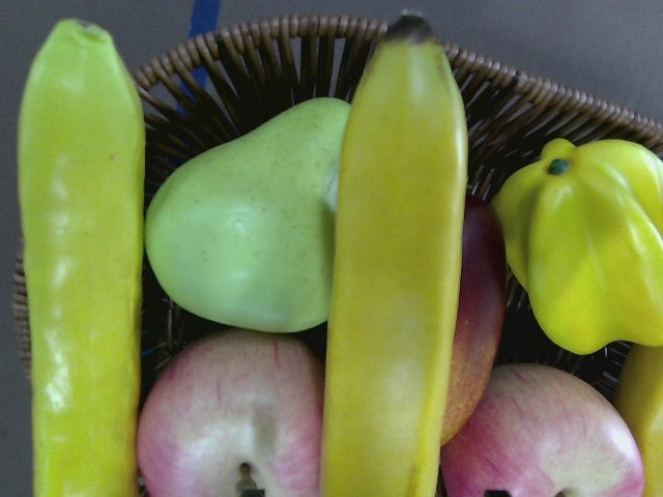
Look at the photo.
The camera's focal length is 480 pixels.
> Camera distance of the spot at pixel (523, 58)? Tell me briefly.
209 mm.
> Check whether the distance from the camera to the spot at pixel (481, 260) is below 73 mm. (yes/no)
No
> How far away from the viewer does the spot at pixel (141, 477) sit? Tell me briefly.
Roughly 174 mm from the viewpoint.
